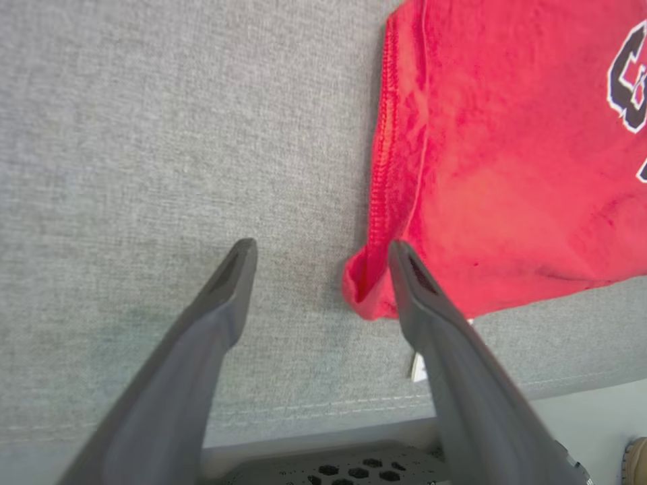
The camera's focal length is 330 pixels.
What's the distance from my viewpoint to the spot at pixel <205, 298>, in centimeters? Somewhere near 8.0 centimeters.
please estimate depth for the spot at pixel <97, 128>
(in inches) 3.8 inches or so.
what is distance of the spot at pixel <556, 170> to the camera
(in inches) I'd say 6.7 inches.
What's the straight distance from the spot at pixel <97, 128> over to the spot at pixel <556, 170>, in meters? Roughly 0.204 meters.
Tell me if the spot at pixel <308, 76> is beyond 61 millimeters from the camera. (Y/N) Y
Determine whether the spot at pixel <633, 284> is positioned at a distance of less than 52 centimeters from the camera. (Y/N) Y
